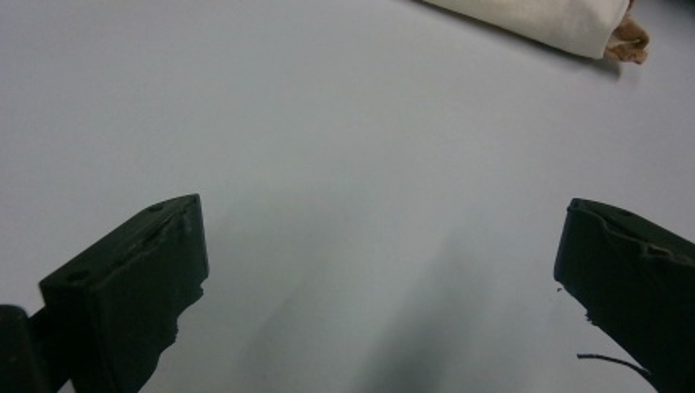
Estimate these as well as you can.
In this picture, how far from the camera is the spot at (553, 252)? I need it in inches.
Close to 5.8 in.
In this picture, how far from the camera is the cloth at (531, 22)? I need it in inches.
Close to 9.1 in.
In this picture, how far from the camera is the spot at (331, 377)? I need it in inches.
Close to 4.5 in.
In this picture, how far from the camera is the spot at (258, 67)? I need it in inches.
Close to 7.6 in.
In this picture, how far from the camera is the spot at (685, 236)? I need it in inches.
Close to 6.3 in.
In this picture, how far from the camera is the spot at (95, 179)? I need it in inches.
Close to 5.7 in.
